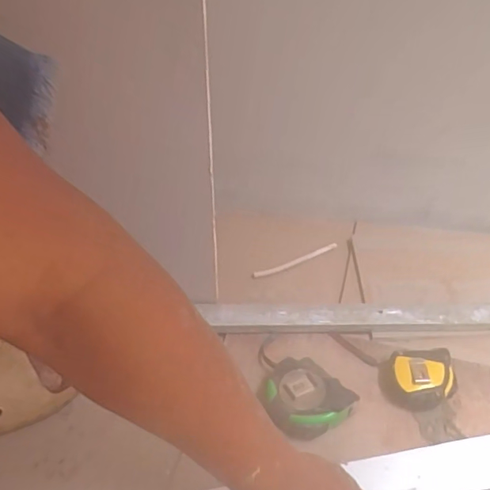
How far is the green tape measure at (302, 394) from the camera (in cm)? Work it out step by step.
Endpoints: (268, 368), (339, 424)
Physical span ≈ 10.2 cm
Span in pixels = √((339 - 268)² + (424 - 368)²) = 90 px
Focal length ≈ 490 px
Depth = focal length · physical span / span in pixels = 490 · 10.2 / 90 = 55.5 cm
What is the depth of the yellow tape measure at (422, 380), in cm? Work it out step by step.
Endpoints: (379, 380), (456, 380)
Physical span ≈ 9.3 cm
Span in pixels = 456 - 379 = 77 px
Depth = focal length · physical span / span in pixels = 490 · 9.3 / 77 = 59.2 cm
